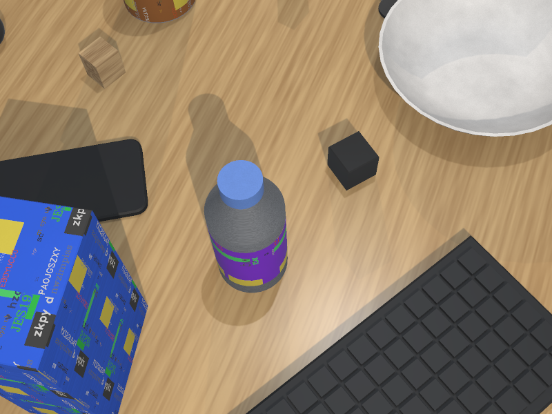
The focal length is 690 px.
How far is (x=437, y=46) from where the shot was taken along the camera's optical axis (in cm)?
65.9

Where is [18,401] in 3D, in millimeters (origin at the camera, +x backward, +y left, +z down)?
(-473, 176, 133)

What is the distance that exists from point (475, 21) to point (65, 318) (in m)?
0.483

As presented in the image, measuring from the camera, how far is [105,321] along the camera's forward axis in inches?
17.96

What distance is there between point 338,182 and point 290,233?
6.4cm

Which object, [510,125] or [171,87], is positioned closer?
[510,125]

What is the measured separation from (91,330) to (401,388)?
22.3 centimetres

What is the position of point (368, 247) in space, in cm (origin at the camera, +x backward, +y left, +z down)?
(-56.9, -7.6, 3.3)

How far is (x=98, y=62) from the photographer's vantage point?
0.629 meters

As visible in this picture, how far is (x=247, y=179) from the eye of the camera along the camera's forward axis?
450mm

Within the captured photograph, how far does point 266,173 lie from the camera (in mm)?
605

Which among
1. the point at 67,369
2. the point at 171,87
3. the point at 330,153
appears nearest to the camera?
the point at 67,369

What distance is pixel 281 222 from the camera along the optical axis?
0.480 metres

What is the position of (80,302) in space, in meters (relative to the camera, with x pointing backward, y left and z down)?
(-0.407, 0.115, 0.056)

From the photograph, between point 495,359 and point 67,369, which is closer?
point 67,369

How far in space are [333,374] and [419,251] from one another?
5.06 inches

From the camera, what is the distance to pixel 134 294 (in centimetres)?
51.0

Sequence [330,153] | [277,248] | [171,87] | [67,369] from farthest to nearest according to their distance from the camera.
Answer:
[171,87], [330,153], [277,248], [67,369]

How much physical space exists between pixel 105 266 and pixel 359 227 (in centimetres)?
22.6

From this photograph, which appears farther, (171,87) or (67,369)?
(171,87)

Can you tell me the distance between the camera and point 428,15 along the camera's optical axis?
66.2cm

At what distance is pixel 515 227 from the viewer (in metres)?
0.573

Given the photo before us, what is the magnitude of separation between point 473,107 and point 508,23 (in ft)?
0.337
